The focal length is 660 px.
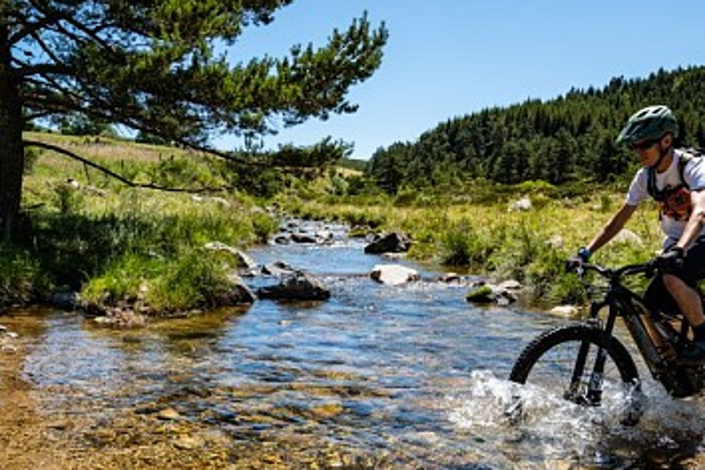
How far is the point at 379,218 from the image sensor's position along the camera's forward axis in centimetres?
3829

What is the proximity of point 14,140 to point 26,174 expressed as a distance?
1430cm

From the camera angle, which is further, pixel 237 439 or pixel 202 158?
pixel 202 158

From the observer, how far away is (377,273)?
17762 mm

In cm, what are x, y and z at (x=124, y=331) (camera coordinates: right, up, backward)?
(-356, -153, -1004)

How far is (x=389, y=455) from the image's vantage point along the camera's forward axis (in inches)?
215

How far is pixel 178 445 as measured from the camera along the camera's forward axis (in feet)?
17.9

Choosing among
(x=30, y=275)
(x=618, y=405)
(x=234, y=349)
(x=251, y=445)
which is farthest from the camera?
(x=30, y=275)

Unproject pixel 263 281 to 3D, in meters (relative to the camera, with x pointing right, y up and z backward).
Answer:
(-2.19, -1.19, -15.93)

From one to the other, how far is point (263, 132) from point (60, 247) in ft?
15.9

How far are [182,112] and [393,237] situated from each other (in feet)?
44.5

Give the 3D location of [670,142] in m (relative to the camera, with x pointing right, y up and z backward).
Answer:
(3.06, 0.86, -6.62)

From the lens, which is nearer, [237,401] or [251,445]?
[251,445]

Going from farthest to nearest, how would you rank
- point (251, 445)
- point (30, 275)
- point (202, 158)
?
point (202, 158) → point (30, 275) → point (251, 445)

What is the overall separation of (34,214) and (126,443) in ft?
40.9

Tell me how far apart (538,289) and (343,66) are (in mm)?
6463

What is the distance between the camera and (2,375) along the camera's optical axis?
7183 millimetres

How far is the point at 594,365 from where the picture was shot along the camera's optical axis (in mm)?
6410

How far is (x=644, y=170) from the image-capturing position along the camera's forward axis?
6.85 m

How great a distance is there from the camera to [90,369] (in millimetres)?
7622

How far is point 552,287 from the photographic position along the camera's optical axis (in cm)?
1452

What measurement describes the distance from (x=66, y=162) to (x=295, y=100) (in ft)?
101

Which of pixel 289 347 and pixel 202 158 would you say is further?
pixel 202 158
